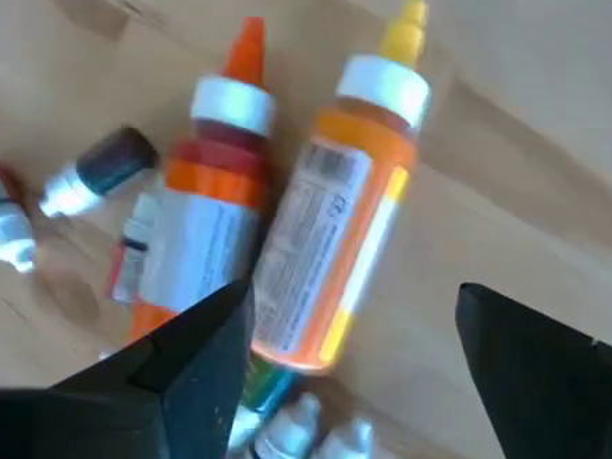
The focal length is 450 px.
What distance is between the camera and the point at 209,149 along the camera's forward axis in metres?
0.143

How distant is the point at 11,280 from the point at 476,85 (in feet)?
0.664

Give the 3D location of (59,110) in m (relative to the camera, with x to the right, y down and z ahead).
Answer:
(-0.105, -0.051, 0.194)

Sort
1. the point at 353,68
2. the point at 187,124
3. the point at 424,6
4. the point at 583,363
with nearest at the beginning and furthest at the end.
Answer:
the point at 583,363 → the point at 353,68 → the point at 424,6 → the point at 187,124

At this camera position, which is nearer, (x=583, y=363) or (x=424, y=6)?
(x=583, y=363)

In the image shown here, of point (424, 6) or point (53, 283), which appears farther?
point (53, 283)

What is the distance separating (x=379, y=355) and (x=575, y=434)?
0.097 meters

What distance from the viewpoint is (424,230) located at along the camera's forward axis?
0.157 m

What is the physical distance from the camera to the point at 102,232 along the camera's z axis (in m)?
0.186

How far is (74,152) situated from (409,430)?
0.171m

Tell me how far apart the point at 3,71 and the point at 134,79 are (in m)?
0.065

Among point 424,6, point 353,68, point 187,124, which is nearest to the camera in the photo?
point 353,68

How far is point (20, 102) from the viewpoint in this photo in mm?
199

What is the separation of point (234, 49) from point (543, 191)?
0.116m

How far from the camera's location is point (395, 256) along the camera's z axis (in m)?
0.159

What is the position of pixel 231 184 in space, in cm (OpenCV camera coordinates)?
(-2.3, -1.4, 14.3)

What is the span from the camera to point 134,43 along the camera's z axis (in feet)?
0.616

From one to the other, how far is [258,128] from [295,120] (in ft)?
0.083

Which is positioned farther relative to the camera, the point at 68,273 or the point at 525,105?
the point at 68,273

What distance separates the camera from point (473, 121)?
0.155 metres

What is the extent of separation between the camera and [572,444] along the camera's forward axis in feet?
0.212

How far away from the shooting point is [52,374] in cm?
18.9

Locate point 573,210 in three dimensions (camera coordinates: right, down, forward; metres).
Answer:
(0.089, -0.006, 0.146)
